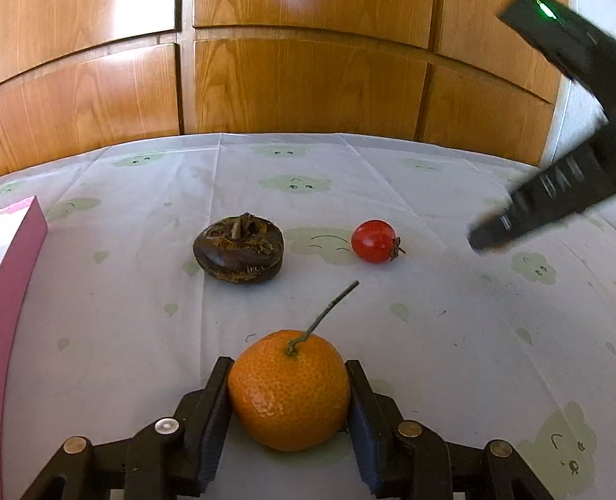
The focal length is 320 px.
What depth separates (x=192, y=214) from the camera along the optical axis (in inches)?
8.71

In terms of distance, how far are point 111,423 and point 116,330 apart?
5.0 centimetres

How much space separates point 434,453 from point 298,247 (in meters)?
0.15

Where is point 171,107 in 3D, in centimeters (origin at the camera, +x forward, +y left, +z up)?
(39.6, 19.4, 21.4)

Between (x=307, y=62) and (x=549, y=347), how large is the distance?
44.8 cm

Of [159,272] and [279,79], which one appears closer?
[159,272]

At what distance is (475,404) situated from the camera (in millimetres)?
114

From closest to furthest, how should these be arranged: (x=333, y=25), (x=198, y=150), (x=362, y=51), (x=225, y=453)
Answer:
(x=225, y=453) < (x=198, y=150) < (x=333, y=25) < (x=362, y=51)

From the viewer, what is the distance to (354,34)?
390 mm

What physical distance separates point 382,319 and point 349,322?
1.8 centimetres

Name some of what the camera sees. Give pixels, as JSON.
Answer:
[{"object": "thin green stem", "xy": [322, 317]}]

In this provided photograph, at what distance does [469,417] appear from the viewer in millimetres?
108

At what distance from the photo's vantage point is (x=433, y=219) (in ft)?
0.85

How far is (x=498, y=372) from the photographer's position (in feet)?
0.42

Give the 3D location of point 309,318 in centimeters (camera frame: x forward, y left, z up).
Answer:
(15.1, -0.1, -3.3)

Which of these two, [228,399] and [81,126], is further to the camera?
[81,126]

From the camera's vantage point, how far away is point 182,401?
0.08m

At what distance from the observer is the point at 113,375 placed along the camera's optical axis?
0.349 ft
